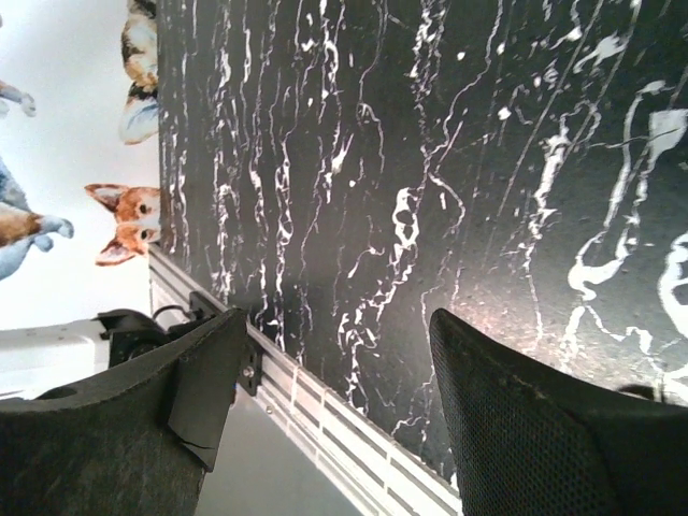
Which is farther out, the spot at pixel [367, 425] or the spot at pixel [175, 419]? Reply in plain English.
From the camera's viewpoint, the farther of the spot at pixel [367, 425] and the spot at pixel [175, 419] is the spot at pixel [367, 425].
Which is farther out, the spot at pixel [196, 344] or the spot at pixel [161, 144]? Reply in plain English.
From the camera's viewpoint, the farther of the spot at pixel [196, 344] and the spot at pixel [161, 144] is the spot at pixel [161, 144].
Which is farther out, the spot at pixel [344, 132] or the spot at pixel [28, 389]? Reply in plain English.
From the camera's viewpoint, the farther of the spot at pixel [344, 132] and the spot at pixel [28, 389] is the spot at pixel [28, 389].
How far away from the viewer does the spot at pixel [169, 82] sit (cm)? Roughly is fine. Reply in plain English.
The camera is separated from the spot at pixel [169, 82] by 62 cm.
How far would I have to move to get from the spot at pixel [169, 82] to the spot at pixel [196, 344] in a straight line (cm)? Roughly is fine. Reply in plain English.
The spot at pixel [196, 344] lies at a distance from the spot at pixel [169, 82] of about 63 cm.
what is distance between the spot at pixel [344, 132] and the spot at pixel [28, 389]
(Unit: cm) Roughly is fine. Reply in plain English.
From the spot at pixel [344, 132] to the spot at pixel [28, 389] it is 39 cm.
